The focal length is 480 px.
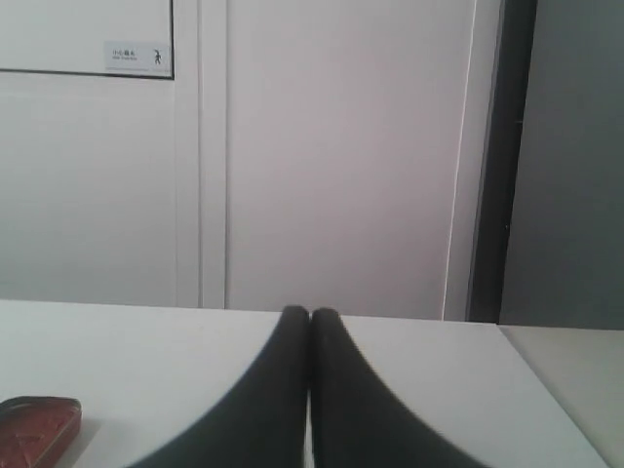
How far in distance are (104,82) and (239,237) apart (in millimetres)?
450

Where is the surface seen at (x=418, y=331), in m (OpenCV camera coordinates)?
(0.159, 0.173, 0.717)

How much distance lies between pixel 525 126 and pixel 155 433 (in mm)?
900

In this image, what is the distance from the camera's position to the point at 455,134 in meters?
1.050

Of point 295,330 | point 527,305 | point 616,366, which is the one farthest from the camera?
point 527,305

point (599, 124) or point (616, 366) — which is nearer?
point (616, 366)

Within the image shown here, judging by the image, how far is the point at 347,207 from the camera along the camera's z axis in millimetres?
1075

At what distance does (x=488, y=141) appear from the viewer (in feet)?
3.351

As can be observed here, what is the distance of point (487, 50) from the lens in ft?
3.368

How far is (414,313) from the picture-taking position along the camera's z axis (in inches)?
43.31

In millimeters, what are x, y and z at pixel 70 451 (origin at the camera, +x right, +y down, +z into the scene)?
(-221, 218, 445)

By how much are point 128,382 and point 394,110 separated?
29.75 inches

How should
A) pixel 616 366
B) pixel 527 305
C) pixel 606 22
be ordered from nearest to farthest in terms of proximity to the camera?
pixel 616 366 < pixel 606 22 < pixel 527 305

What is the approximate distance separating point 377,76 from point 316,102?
144mm

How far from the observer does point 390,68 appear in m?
1.041

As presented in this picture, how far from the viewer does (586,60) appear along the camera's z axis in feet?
2.852

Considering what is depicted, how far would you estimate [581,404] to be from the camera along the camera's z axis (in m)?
0.552

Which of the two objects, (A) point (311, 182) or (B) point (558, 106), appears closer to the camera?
(B) point (558, 106)

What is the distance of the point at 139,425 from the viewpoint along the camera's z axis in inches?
19.17

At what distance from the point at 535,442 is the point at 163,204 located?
33.84 inches

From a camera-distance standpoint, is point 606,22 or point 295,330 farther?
point 606,22

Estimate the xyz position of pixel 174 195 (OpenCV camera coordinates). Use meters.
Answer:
(-0.309, -0.044, 1.083)

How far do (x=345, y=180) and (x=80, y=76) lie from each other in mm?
627
